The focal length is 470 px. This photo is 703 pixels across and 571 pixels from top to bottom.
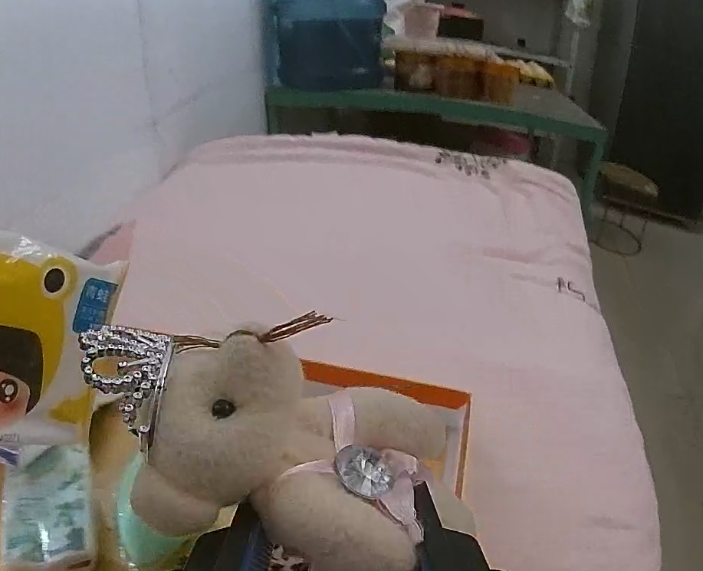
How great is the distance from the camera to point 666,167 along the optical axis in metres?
1.762

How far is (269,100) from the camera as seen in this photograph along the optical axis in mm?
1084

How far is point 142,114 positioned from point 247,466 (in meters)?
0.630

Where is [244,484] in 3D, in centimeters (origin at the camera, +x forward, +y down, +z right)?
(9.1, 4.1, -2.2)

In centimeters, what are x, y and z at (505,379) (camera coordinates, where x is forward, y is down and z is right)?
(30.9, 6.2, 10.6)

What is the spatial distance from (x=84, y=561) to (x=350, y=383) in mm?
174

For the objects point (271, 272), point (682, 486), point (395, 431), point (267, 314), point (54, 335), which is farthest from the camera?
point (682, 486)

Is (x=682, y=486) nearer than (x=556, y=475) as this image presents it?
No

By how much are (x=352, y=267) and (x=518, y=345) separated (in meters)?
0.158

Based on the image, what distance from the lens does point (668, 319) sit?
1.269 m

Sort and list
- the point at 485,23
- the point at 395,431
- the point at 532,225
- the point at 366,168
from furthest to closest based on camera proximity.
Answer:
the point at 485,23
the point at 366,168
the point at 532,225
the point at 395,431

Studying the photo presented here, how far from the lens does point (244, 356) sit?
0.096m

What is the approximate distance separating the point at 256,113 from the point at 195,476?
1.050m

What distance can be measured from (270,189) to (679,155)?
6.658ft

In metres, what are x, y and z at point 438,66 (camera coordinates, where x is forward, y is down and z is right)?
(1.022, -0.525, 0.203)

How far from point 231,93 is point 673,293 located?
151.2 cm

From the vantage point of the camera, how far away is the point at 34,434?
5.40 inches

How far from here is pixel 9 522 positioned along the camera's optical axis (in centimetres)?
17.3

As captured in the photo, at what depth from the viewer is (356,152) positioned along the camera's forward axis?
617 millimetres

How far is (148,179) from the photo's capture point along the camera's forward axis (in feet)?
2.062

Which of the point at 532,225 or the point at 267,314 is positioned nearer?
the point at 267,314

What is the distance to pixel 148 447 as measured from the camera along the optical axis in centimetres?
9.2
